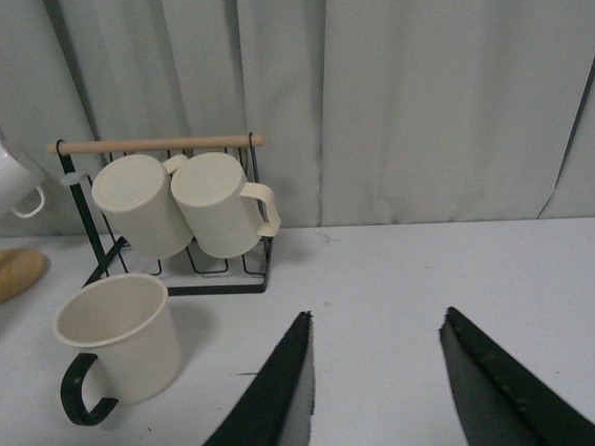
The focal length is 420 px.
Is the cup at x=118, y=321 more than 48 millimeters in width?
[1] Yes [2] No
[1]
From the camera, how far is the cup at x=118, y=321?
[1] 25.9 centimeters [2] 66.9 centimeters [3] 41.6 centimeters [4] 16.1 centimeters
[3]
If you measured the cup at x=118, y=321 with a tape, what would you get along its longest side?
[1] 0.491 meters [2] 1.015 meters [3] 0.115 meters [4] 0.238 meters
[3]
